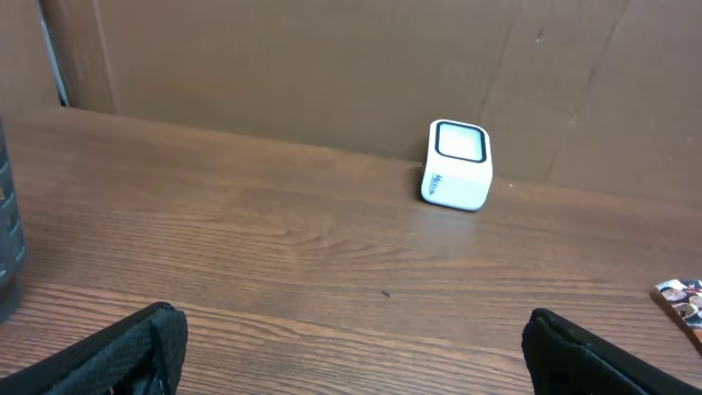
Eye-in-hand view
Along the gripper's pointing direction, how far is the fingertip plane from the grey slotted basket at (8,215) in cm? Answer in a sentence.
In the gripper's forward direction, the gap from the tips to the grey slotted basket measures 14.0 centimeters.

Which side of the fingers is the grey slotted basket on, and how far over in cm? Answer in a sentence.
Compared with the fingertips, the grey slotted basket sits off to the side by 23.4 centimeters left.

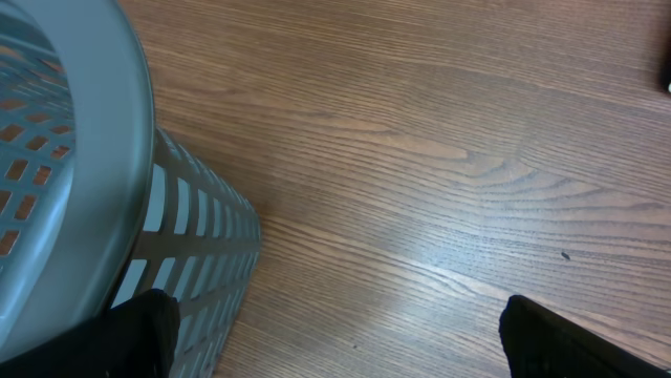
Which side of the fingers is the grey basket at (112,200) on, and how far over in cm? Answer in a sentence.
Compared with the fingertips, the grey basket sits off to the side by 5.2 centimeters left.

